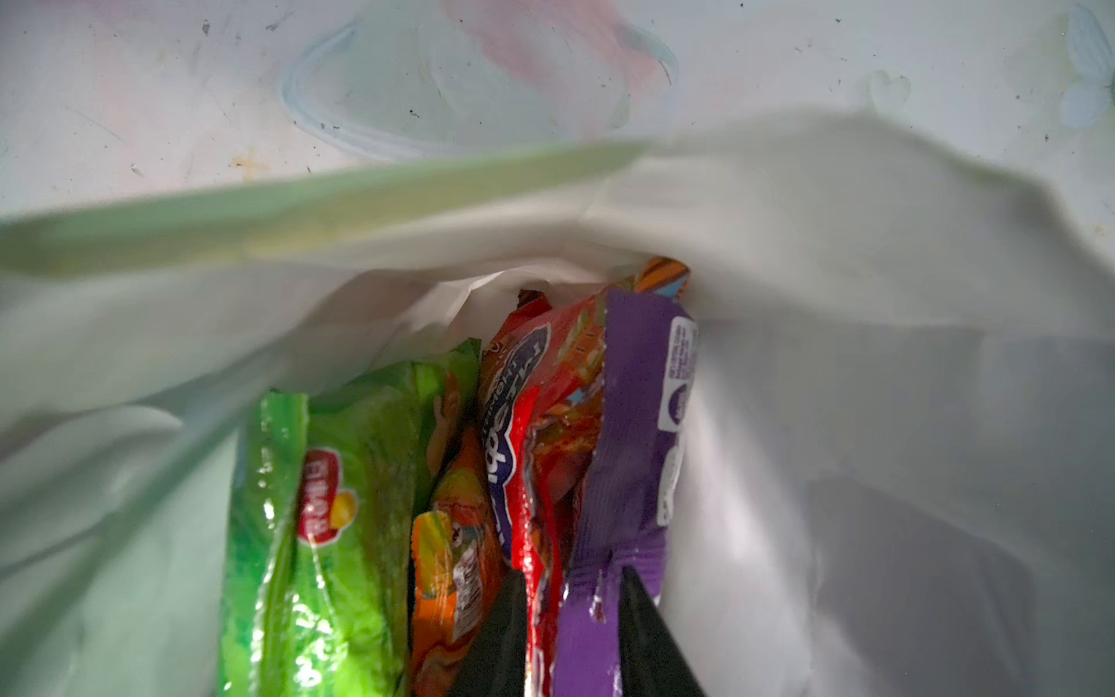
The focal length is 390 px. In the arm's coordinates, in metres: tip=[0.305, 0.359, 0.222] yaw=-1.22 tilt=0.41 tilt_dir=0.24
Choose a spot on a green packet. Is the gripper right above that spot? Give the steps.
Green packet: pixel (315, 642)
Spot straight below the gripper: (562, 555)
Gap right in the picture ≈ -0.058 m
Gap up in the picture ≈ -0.009 m
Picture right, in the arm's axes = (cos(yaw), sin(yaw)) = (cos(-1.22), sin(-1.22)) = (0.344, -0.939)
Picture up, in the arm's axes = (-sin(yaw), cos(yaw)) = (0.939, 0.344)
Move = gap right · picture right + gap up · picture up = -0.058 · (0.344, -0.939) + (-0.009) · (0.939, 0.344) = (-0.028, 0.051) m
Goal = tip + move = (0.305, 0.359) + (-0.028, 0.051) = (0.277, 0.410) m
Distance to move = √((-0.028)² + 0.051²) = 0.058 m
Lined up (within 0.02 m)? 0.058 ≥ 0.02, so no
